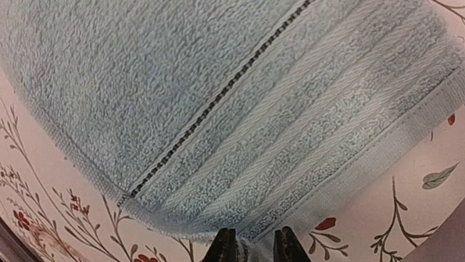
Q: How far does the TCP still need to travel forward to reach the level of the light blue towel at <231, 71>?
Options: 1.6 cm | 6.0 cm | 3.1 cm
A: 3.1 cm
